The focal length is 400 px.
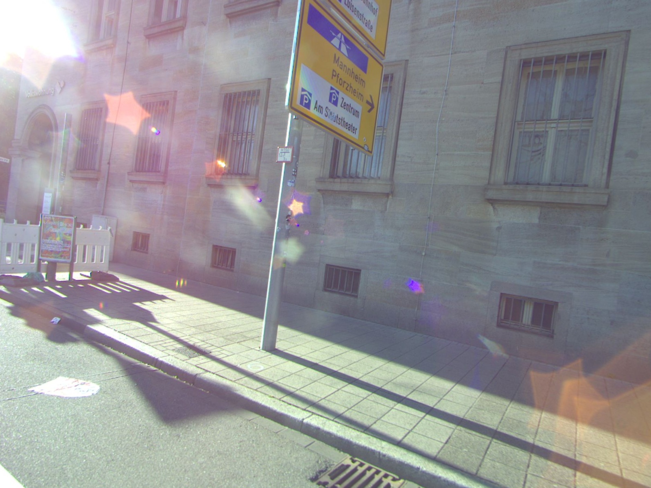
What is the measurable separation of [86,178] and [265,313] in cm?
939

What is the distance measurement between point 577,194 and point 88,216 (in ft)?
44.2

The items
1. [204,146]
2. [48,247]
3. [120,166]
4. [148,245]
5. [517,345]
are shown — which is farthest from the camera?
[120,166]

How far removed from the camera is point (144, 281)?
940 cm

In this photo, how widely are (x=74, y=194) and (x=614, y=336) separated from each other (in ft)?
49.7

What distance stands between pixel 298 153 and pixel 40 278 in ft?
19.9

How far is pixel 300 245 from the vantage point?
8476 millimetres

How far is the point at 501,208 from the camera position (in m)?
6.38

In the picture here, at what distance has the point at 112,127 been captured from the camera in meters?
12.7

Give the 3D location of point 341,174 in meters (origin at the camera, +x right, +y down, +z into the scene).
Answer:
(0.33, -1.40, 8.41)

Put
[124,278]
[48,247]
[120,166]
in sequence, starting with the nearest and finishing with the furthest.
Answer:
[48,247], [124,278], [120,166]

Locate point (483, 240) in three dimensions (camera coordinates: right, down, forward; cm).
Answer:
(259, -6, 650)

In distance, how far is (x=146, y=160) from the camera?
11.7 metres

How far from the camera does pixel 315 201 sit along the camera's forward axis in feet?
27.4

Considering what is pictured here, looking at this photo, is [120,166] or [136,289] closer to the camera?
[136,289]

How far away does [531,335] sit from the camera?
6.03 m

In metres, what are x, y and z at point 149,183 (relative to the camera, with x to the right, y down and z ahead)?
(-4.90, -1.62, 11.40)

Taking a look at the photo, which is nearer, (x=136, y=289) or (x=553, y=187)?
(x=553, y=187)

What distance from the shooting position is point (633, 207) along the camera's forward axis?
215 inches

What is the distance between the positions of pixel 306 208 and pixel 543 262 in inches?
179

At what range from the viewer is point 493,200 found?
6.40 metres

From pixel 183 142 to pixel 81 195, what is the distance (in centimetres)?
513

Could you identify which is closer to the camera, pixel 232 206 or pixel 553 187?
pixel 553 187
